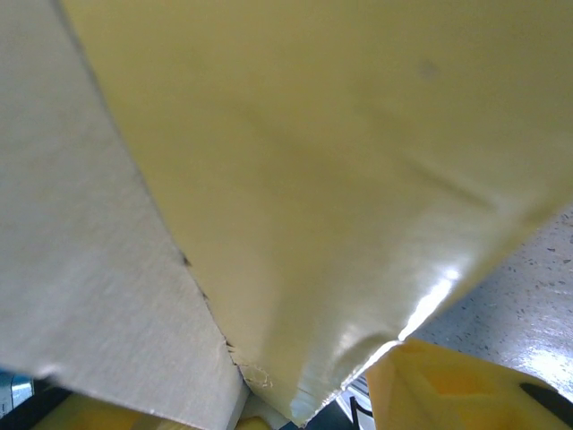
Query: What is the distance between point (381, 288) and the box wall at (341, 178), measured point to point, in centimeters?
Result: About 2.4 cm.
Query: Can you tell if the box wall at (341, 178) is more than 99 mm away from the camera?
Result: No.
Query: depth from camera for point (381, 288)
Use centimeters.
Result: About 6.3 cm.
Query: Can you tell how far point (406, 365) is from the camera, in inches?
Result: About 2.8 in.
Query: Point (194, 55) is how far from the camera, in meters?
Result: About 0.044 m.
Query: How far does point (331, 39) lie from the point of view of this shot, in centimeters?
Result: About 4.1 cm.
